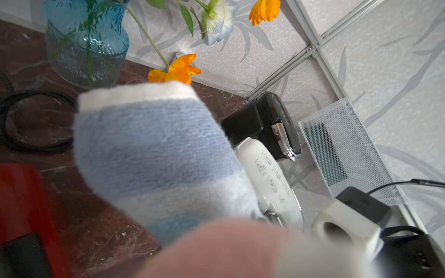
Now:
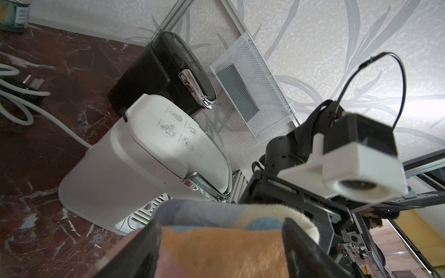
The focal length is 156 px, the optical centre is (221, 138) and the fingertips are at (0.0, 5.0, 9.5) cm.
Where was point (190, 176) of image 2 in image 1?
[269, 214]
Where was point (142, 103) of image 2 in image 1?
[247, 143]
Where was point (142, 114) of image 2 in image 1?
[246, 151]
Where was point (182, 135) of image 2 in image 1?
[270, 177]
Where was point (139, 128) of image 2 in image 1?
[243, 161]
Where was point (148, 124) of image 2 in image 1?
[249, 160]
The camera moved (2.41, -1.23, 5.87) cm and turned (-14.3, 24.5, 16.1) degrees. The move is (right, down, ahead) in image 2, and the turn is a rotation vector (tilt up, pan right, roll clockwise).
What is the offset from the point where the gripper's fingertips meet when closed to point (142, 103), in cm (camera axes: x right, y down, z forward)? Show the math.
Match in image 1: (247, 143)
Lens distortion: small
Corrected for the turn = (247, 143) rotated by (14.3, -24.5, -16.1) degrees = (174, 105)
Disparity in x = 174 - 142 = 32 px
Pixels from centre = 174 - 221 = -47 px
Depth = (focal length * move right - pixels from centre * move ahead) / disparity = (156 * 2.41 - (-47) * 5.87) / 32 = (375.96 - (-275.89)) / 32 = 651.85 / 32 = 20.4 cm
Right of the camera: about -10.3 cm
Down from the camera: about -4.3 cm
From the fingertips = (right, down, depth) - fingertips = (-10.3, -4.3, 20.4) - (0.0, 5.0, 9.5) = (-10.3, -9.3, 10.9) cm
Is that point where the fingertips would close? no
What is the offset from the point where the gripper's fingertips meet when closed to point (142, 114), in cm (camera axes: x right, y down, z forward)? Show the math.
Match in image 1: (246, 151)
Lens distortion: small
Corrected for the turn = (246, 151) rotated by (14.3, -24.5, -16.1) degrees = (176, 114)
Disparity in x = 176 - 142 = 34 px
Pixels from centre = 176 - 221 = -45 px
Depth = (focal length * move right - pixels from centre * move ahead) / disparity = (156 * 2.41 - (-45) * 5.87) / 34 = (375.96 - (-264.15)) / 34 = 640.11 / 34 = 18.8 cm
Right of the camera: about -9.5 cm
Down from the camera: about -2.7 cm
From the fingertips = (right, down, depth) - fingertips = (-9.5, -2.7, 18.8) - (0.0, 5.0, 9.5) = (-9.5, -7.7, 9.3) cm
Is that point where the fingertips would close? no
